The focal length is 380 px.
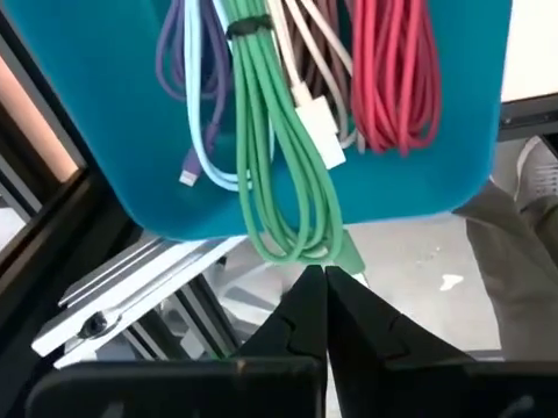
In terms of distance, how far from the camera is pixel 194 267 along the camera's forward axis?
0.157 m

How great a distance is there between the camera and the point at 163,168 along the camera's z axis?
164mm

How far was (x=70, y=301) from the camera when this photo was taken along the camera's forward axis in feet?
0.494

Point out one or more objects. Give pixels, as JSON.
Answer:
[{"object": "green coiled cable", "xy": [284, 175]}, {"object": "red coiled cable", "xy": [394, 70]}, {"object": "flat USB plug", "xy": [321, 123]}]

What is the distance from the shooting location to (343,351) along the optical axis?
82 millimetres

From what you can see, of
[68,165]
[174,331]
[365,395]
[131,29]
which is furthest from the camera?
[174,331]

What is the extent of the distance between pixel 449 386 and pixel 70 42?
5.69 inches

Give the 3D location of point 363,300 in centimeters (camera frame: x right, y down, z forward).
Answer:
(1.8, 2.0, 8.1)

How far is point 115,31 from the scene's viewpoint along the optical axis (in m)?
0.142

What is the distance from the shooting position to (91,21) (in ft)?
0.436

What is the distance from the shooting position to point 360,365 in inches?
2.74

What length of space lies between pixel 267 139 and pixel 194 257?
0.198 feet

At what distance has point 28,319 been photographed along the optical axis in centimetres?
13.9

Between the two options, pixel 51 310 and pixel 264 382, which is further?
pixel 51 310

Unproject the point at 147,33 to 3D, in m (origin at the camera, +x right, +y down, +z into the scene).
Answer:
(-0.054, -0.072, 0.154)

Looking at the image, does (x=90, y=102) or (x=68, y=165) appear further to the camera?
(x=68, y=165)

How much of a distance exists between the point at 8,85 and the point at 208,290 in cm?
17.1

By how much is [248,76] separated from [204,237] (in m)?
0.063
